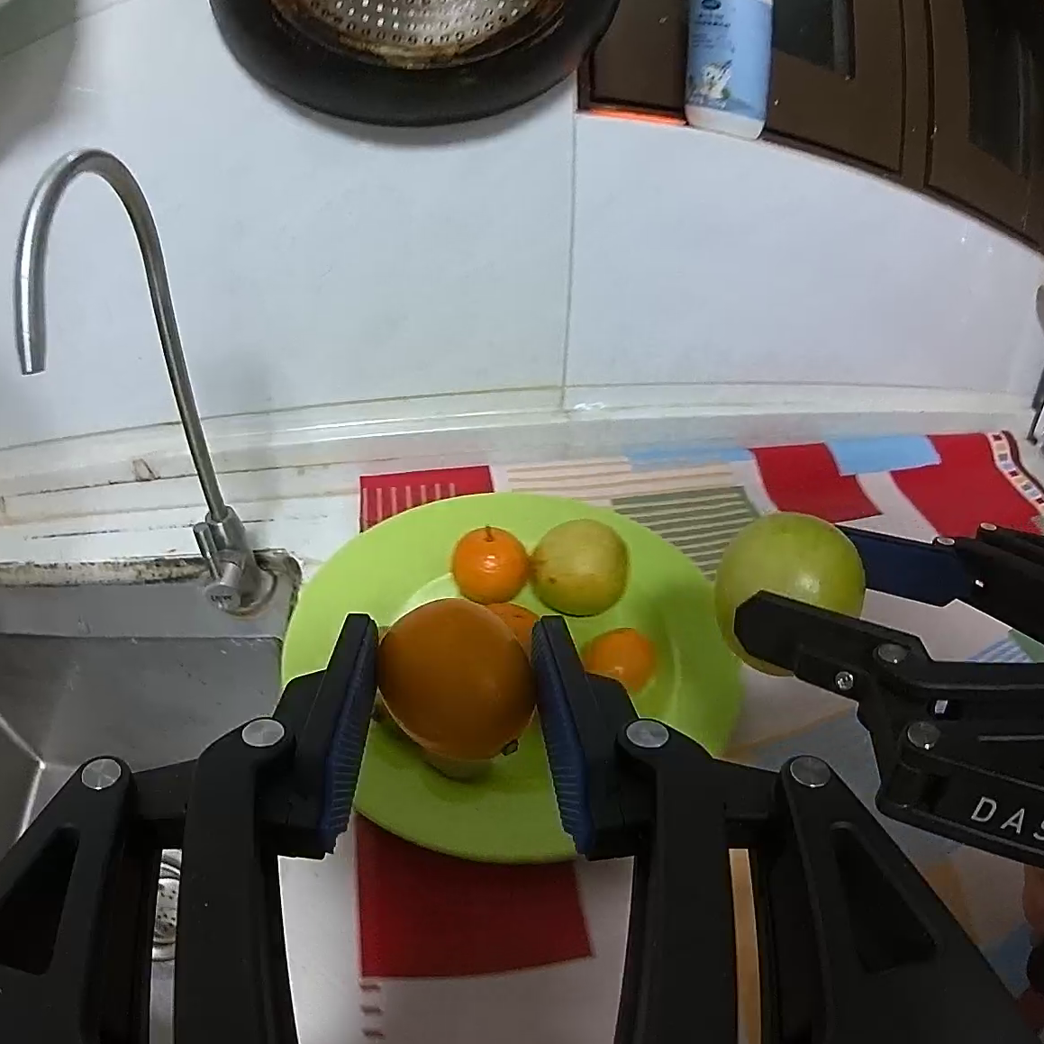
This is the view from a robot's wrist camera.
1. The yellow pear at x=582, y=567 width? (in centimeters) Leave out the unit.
4.9
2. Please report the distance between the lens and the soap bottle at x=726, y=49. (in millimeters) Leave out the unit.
244
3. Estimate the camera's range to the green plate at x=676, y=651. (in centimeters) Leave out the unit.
24.7
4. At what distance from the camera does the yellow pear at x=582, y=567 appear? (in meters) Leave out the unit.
0.256
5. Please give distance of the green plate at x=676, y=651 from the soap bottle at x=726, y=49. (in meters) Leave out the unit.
0.376
